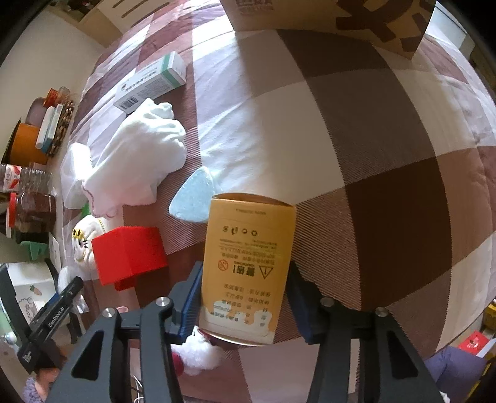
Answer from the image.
Prompt: Check whether the width of the cardboard box at pixel column 250, row 230 is under 2 centimeters. Write 1 for yes and 0 for no.
Response: 0

